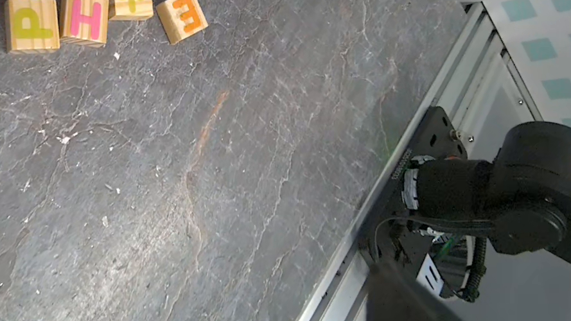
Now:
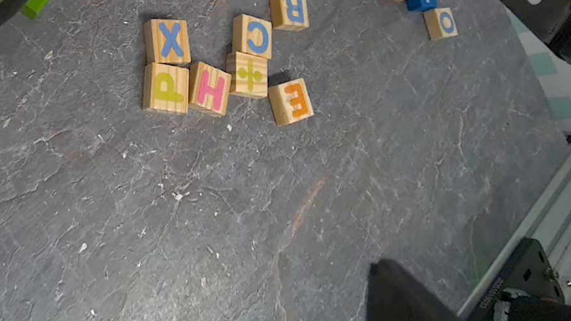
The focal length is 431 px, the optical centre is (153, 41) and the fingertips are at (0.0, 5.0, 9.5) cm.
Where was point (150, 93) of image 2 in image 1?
[11, 34]
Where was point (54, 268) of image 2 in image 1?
out of view
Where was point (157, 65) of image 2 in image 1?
[14, 0]
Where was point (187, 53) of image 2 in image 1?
out of view
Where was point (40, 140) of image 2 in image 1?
out of view
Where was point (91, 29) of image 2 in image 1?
out of view
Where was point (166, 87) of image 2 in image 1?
[28, 24]
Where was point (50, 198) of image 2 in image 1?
out of view
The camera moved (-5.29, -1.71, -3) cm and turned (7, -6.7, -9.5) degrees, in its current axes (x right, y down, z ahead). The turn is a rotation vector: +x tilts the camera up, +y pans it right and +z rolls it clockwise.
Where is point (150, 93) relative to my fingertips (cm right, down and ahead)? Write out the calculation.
Match in image 1: (11, 34)
Lens distortion: small
Corrected for the turn = (11, 34) rotated by (-7, 6.7, 9.5) degrees = (63, 67)
Shift in x = 63 − 150 = -87 px
Pixels from centre = 63 − 153 = -90 px
Depth = (focal length × move right − pixels from centre × move ahead) ÷ shift = (431 × (-5.29) − (-90) × (-3)) ÷ (-87) = (-2279.99 − 270) ÷ (-87) = -2549.99 ÷ (-87) = 29.3 cm
Right of the camera = (x − centre x) × depth ÷ focal length = (150 − 153) × 29.3 ÷ 431 = -0.2 cm
Down from the camera = (y − centre y) × depth ÷ focal length = (93 − 41) × 29.3 ÷ 431 = 3.5 cm
Offset = (right, down, depth) − fingertips = (-0.2, 3.5, 29.3) − (0.0, 5.0, 9.5) = (-0.2, -1.5, 19.8) cm
Would closing now pinch that exact spot? no
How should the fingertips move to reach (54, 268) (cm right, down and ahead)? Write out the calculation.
Match in image 1: out of view, so can't triangulate
Depth ≈ 25.0 cm
Right of the camera ≈ -5.8 cm
Down from the camera ≈ 12.4 cm
Offset = (right, down, depth) − fingertips = (-5.8, 12.4, 25.0) − (0.0, 5.0, 9.5) = (-5.8, 7.4, 15.5) cm
Would closing now pinch that exact spot? no
